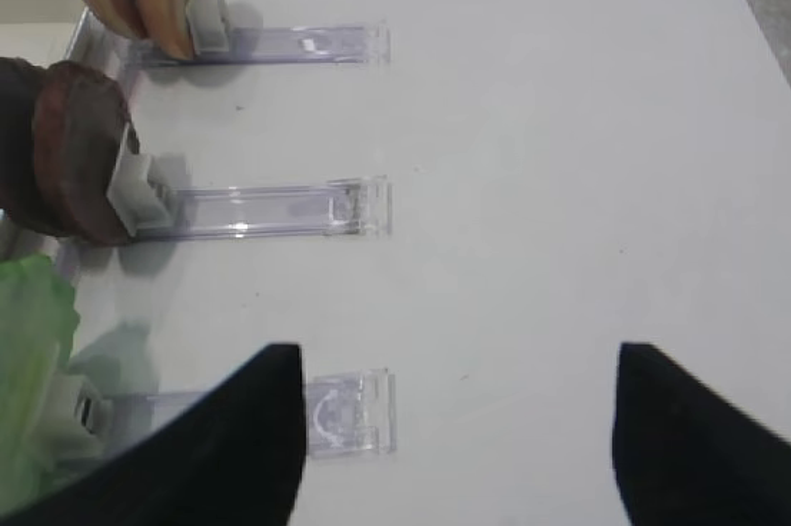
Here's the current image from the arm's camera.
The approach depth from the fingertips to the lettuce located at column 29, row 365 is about 0.108 meters.
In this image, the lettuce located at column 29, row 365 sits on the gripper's left.
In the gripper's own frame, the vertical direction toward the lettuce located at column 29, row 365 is down.
